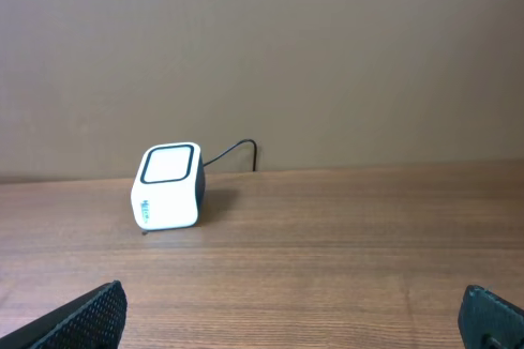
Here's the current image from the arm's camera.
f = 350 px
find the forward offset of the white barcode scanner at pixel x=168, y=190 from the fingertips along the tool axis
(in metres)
0.348 metres

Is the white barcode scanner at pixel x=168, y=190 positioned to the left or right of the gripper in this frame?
Left

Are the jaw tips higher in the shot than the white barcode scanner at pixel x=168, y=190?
No

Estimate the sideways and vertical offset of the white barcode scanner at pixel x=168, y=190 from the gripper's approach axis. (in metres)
0.171 metres to the left; 0.146 metres down

